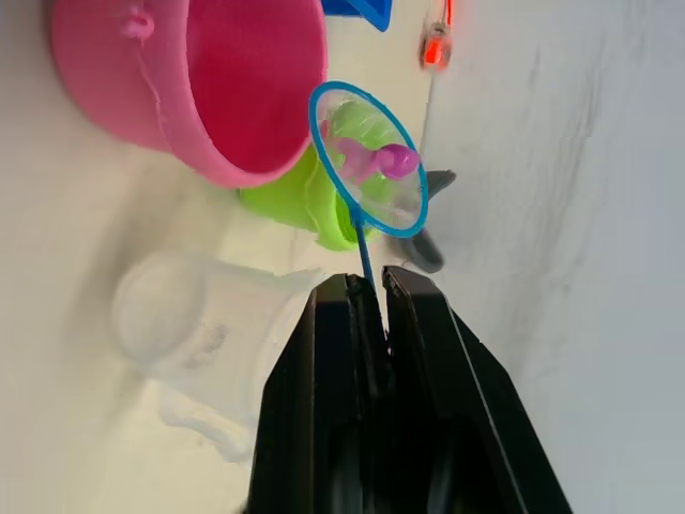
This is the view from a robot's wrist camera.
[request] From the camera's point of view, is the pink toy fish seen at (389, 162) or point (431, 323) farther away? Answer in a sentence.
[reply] The pink toy fish seen at (389, 162) is further.
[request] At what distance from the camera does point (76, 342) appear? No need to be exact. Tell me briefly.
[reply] Depth: 25 centimetres.
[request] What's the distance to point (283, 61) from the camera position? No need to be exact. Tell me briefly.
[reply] Roughly 24 centimetres.
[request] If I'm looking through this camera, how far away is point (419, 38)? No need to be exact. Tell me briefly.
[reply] Approximately 62 centimetres.
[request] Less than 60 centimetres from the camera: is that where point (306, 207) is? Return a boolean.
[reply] true
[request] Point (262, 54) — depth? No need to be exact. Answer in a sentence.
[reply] It's roughly 24 centimetres from the lens.
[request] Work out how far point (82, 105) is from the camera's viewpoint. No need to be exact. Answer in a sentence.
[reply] It's 21 centimetres away.
